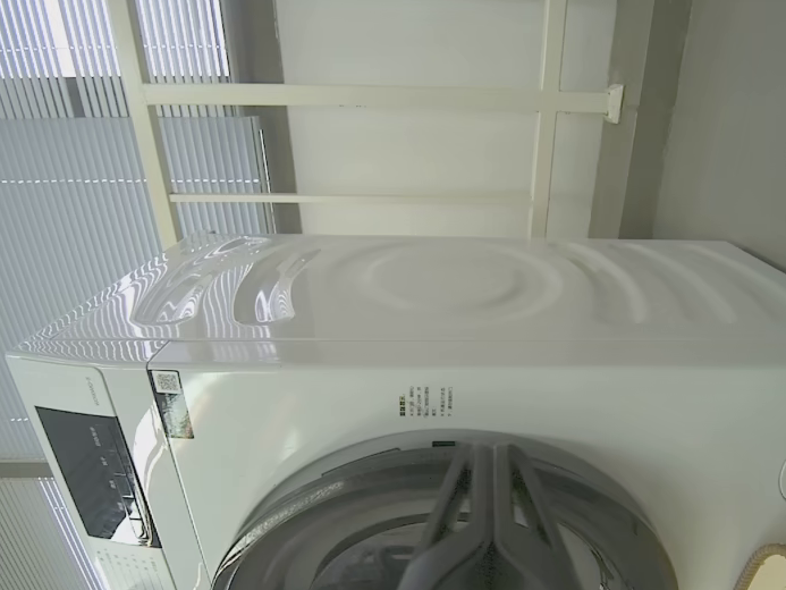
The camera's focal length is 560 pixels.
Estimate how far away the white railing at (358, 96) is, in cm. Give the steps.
True size ≈ 89.9 cm
Opposite edges: (127, 104), (621, 89)
Size in the image = √((621 - 127)² + (104 - 89)²) = 494 px
Depth = focal length × true size / size in the image = 560 × 89.9 / 494 = 101.9 cm
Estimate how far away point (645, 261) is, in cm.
67.0
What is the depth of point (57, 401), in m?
0.448
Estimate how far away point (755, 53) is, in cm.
78.5
